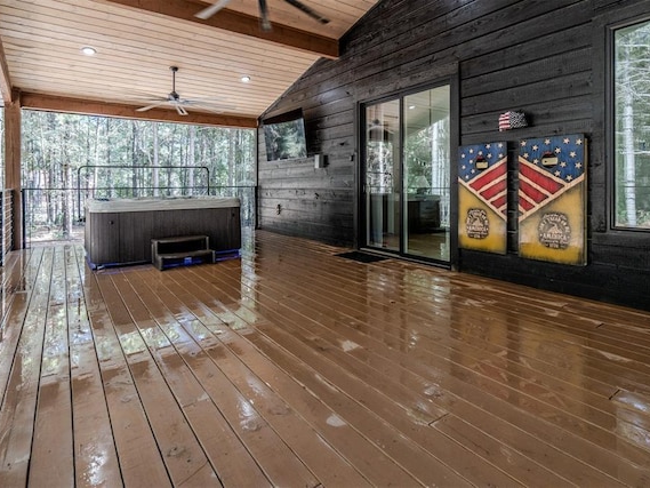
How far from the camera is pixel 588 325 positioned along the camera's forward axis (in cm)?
266

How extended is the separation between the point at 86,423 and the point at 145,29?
5.08 meters

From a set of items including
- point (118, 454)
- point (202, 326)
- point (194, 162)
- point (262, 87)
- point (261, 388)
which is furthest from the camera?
point (194, 162)

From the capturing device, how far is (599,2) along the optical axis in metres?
3.11

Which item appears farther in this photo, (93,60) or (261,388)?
(93,60)

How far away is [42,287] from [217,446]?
3229mm

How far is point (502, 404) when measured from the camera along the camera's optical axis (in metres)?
1.69

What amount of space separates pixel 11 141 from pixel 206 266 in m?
3.86

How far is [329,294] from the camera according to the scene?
11.6 ft

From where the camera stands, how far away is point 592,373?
6.41 feet

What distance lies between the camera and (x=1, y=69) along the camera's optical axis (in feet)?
16.7

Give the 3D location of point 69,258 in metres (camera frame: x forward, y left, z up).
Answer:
(5.35, 3.21, -0.19)

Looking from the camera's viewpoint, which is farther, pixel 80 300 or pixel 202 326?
pixel 80 300

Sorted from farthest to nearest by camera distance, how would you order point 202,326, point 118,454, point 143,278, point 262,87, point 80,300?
1. point 262,87
2. point 143,278
3. point 80,300
4. point 202,326
5. point 118,454

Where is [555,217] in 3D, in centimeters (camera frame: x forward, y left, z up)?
(343, -191, 22)

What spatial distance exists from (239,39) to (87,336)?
15.1 feet

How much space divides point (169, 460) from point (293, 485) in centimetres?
42

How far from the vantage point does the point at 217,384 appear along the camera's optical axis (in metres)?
1.89

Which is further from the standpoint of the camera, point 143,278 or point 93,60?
point 93,60

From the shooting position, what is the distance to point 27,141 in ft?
39.1

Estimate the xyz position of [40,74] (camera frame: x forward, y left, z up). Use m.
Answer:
(5.98, 3.98, 2.37)

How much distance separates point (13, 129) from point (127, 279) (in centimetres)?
386

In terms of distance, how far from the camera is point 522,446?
1399 mm
